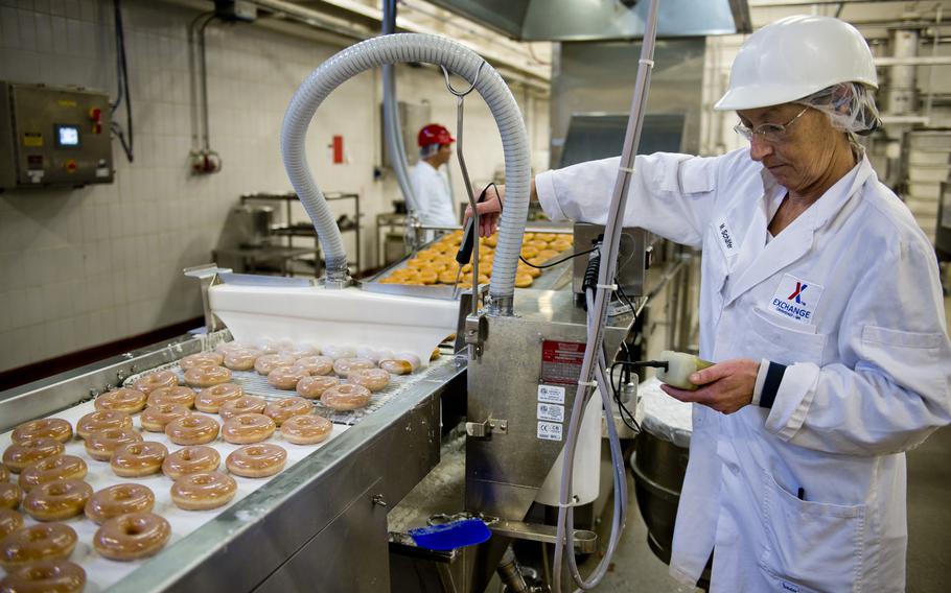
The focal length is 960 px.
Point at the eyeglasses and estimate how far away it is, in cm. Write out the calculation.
Location: (768, 128)
Edges: (737, 133), (808, 110)
Span in pixels = √((808 − 737)² + (133 − 110)²) = 75 px
Real span ≈ 13.0 cm
Depth = focal length × real span / span in pixels = 960 × 13.0 / 75 = 166.4 cm
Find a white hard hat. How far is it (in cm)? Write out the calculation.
Location: (797, 62)
Edges: (714, 105), (864, 43)
Span in pixels = √((864 − 714)² + (105 − 43)²) = 162 px
Real span ≈ 27.7 cm
Depth = focal length × real span / span in pixels = 960 × 27.7 / 162 = 164.1 cm
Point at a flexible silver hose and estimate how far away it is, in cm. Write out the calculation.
Location: (455, 65)
Edges: (306, 79), (526, 213)
Span in pixels = √((526 − 306)² + (213 − 79)²) = 258 px
Real span ≈ 51.5 cm
Depth = focal length × real span / span in pixels = 960 × 51.5 / 258 = 191.6 cm
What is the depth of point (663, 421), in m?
2.566
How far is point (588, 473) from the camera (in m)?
2.095
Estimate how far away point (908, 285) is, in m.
1.571
